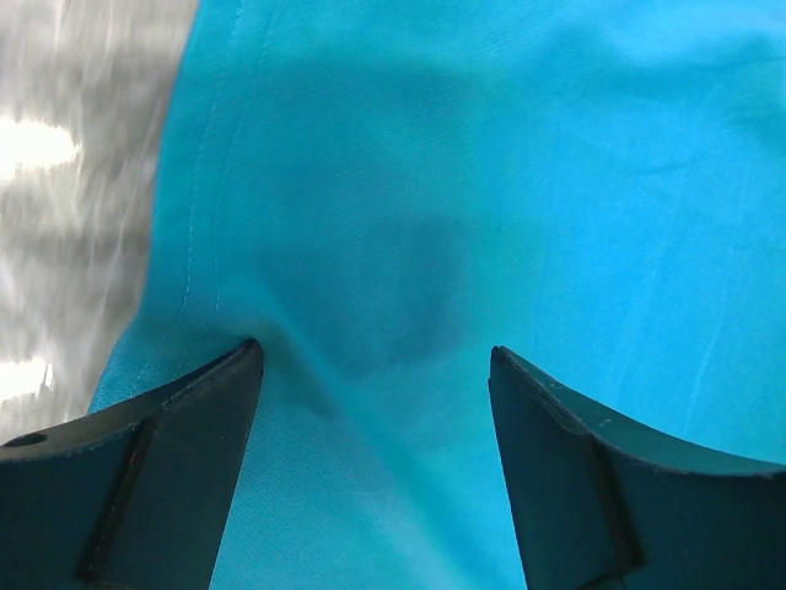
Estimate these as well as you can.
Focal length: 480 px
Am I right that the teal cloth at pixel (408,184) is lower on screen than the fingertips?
No
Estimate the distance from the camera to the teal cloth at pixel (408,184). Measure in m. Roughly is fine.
Around 0.16 m
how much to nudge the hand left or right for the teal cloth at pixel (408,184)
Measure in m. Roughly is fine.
Right 0.01 m
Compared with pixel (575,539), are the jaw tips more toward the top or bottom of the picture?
Top
